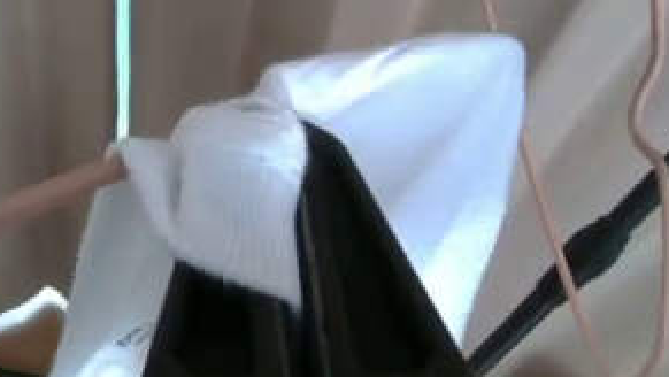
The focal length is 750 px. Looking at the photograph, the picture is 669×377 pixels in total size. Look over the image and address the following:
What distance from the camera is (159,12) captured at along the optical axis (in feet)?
2.148

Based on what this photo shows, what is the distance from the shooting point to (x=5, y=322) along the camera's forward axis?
1239 millimetres

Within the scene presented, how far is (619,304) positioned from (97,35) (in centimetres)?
73.4

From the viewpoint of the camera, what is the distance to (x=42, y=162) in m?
0.975

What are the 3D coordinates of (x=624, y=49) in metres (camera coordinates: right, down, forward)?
(0.243, -0.120, 0.678)

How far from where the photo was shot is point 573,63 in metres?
0.667

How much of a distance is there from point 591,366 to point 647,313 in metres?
0.181

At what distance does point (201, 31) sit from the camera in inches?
27.64

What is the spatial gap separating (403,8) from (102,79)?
0.319 m

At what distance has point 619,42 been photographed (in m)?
0.669

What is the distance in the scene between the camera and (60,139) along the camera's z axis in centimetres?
91.3

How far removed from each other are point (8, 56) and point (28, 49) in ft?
0.081

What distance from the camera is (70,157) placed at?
0.928 m

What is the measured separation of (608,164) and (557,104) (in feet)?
0.399

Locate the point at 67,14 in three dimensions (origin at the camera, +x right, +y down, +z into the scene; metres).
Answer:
(-0.277, -0.180, 0.733)

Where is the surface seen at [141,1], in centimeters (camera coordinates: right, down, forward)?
(-17.7, -17.0, 65.2)

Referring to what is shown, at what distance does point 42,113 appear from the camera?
902mm
